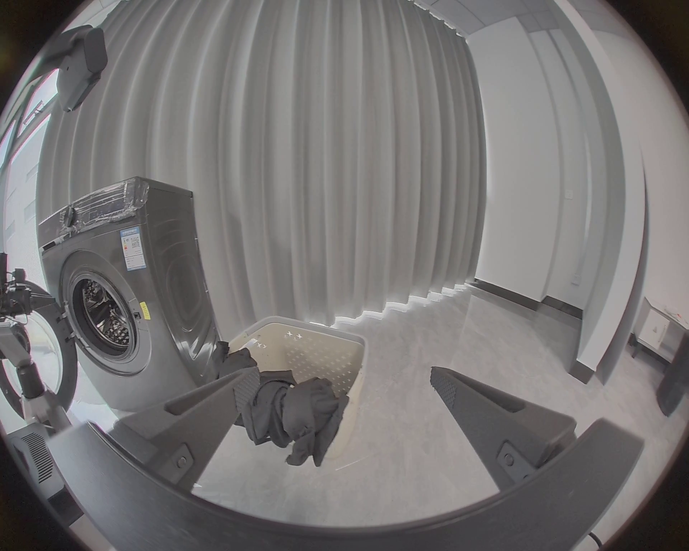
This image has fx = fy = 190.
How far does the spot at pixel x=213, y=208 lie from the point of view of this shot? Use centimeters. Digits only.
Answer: 72.6
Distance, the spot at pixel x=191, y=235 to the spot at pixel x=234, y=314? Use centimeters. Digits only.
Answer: 47.0
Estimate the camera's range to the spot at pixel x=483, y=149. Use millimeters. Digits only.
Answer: 1335
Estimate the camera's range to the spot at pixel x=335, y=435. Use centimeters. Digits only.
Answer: 27.5
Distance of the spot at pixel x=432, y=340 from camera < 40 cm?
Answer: No.
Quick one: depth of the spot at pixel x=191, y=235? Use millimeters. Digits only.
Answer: 637
